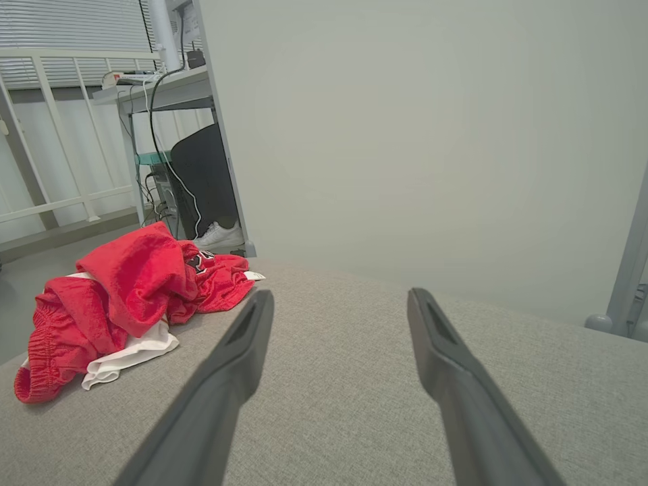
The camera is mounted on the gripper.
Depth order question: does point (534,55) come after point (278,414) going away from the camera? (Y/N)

Y

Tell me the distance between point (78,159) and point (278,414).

About 112.1 inches

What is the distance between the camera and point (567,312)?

About 22.5 inches

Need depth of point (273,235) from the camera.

About 40.5 inches

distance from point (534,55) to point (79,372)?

About 28.6 inches

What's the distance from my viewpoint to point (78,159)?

About 95.6 inches

